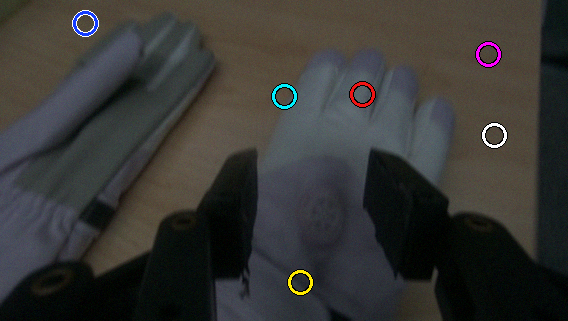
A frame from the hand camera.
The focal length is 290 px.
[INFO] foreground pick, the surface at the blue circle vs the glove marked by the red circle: The glove marked by the red circle.
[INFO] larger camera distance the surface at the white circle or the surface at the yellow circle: The surface at the white circle.
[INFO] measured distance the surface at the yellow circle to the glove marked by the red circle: 12.3 cm.
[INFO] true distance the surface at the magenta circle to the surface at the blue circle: 39.4 cm.
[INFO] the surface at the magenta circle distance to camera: 24.6 cm.
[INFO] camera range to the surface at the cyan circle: 23.9 cm.
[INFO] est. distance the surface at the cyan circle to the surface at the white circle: 15.8 cm.
